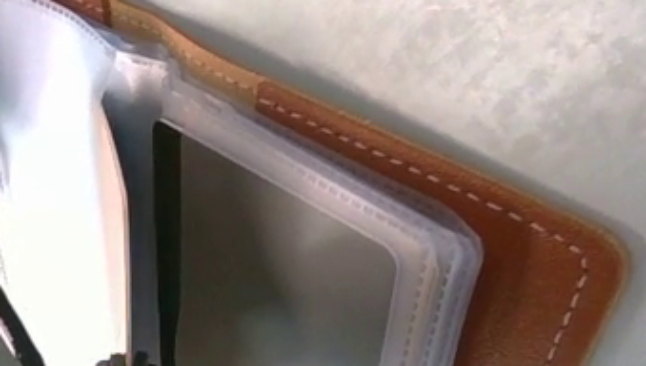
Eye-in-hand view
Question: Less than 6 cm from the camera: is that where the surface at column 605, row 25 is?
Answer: no

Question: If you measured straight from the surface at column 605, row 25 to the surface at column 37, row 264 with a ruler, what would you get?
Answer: The distance is about 151 mm.

